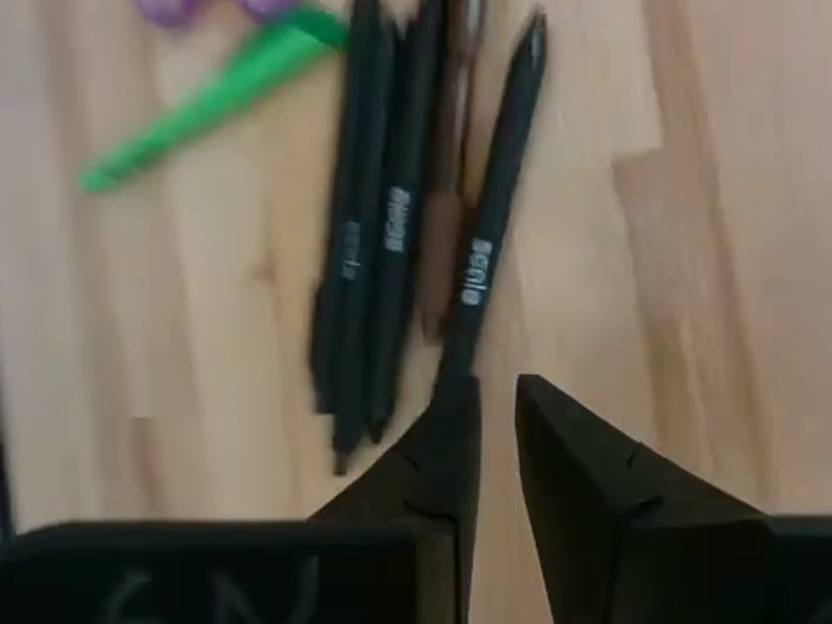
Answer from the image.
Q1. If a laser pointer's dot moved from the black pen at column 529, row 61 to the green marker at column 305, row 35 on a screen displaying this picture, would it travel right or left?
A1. left

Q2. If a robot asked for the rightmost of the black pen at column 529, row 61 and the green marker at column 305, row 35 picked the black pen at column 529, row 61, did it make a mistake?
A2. no

